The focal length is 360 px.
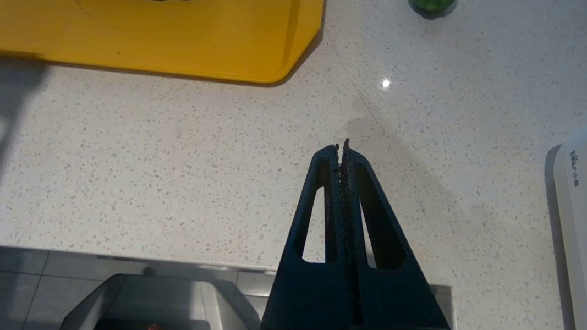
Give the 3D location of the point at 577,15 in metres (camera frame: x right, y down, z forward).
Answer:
(0.342, -0.181, 0.417)

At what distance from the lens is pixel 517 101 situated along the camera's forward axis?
0.373m

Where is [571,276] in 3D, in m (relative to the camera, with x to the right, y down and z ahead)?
(0.236, 0.095, 0.287)

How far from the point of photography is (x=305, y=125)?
0.361m

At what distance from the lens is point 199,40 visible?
400 millimetres

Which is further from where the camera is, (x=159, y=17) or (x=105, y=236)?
(x=159, y=17)

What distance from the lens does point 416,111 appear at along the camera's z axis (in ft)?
1.205

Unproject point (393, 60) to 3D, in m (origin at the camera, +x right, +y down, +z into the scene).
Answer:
(0.111, -0.116, 0.391)

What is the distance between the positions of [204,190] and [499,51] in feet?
1.175

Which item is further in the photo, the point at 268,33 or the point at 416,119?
the point at 268,33

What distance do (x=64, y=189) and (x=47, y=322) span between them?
0.960m

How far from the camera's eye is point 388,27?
16.05 inches

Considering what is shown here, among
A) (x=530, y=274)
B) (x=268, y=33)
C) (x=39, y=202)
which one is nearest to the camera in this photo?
(x=530, y=274)

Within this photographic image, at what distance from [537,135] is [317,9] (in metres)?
0.266

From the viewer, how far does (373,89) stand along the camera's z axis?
0.377m

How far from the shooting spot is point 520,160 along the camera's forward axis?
1.142 ft

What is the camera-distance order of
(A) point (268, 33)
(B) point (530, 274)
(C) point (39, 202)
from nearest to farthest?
1. (B) point (530, 274)
2. (C) point (39, 202)
3. (A) point (268, 33)

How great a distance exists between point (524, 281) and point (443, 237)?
3.15 inches

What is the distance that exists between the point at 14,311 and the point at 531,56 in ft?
4.547

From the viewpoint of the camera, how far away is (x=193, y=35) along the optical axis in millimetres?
403

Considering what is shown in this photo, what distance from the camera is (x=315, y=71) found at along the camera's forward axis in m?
0.385

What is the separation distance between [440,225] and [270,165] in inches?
6.72
